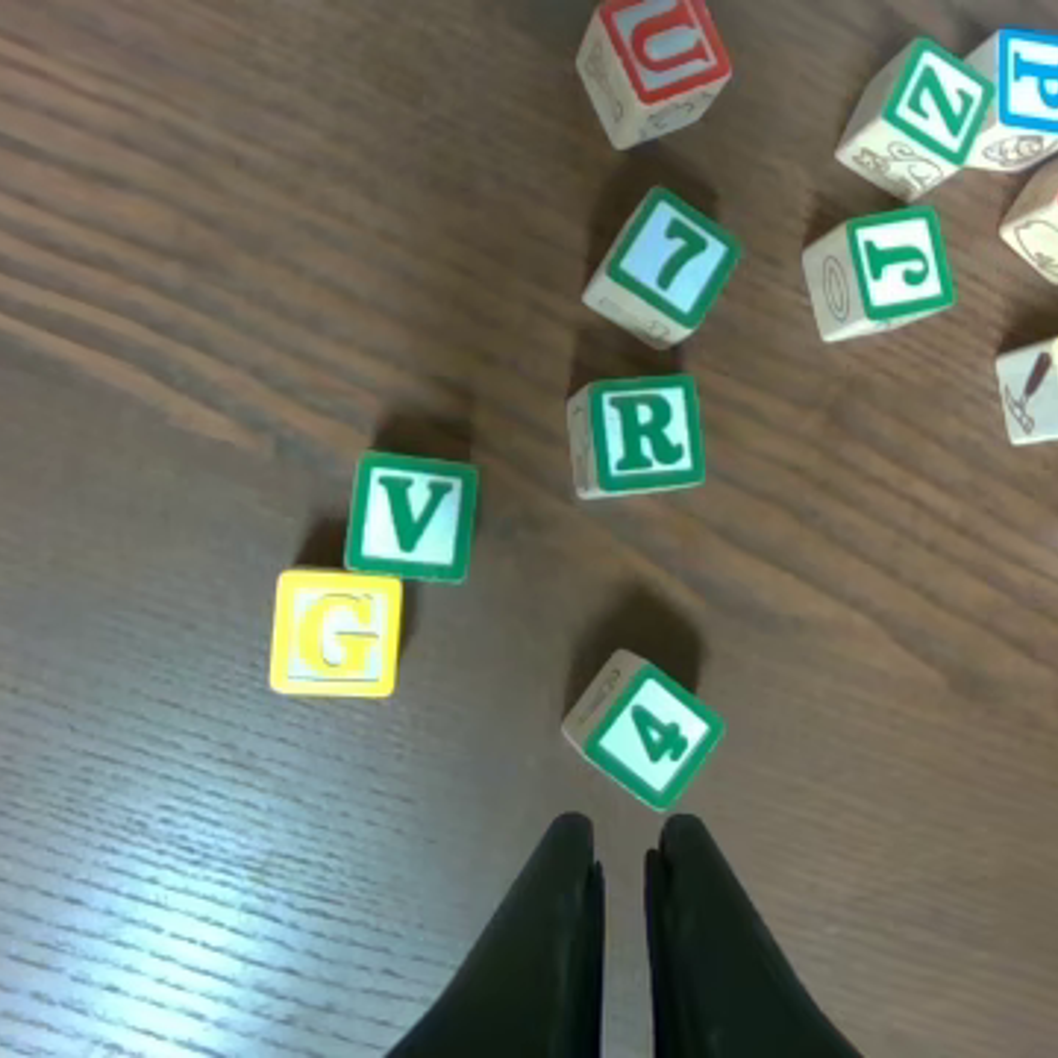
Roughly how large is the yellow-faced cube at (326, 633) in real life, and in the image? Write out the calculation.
Real size ≈ 3.0 cm
Endpoints: (275, 631), (398, 636)
Size in pixels = sqrt((398 - 275)^2 + (636 - 631)^2) = 123 px
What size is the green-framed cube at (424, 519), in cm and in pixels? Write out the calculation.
Real size ≈ 3.0 cm
Endpoints: (353, 510), (473, 526)
Size in pixels = sqrt((473 - 353)^2 + (526 - 510)^2) = 121 px
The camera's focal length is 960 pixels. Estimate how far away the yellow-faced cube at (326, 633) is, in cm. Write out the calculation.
Depth = focal length * real size / size in pixels = 960 * 3.0 / 123 = 23.4 cm
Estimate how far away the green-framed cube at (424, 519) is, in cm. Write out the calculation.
Depth = focal length * real size / size in pixels = 960 * 3.0 / 121 = 23.8 cm
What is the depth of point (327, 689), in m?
0.24
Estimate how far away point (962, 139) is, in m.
0.28
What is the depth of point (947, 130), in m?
0.28
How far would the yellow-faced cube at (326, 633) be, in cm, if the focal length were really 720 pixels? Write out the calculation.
Depth = focal length * real size / size in pixels = 720 * 3.0 / 123 = 17.6 cm
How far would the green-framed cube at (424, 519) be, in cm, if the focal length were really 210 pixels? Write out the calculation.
Depth = focal length * real size / size in pixels = 210 * 3.0 / 121 = 5.2 cm
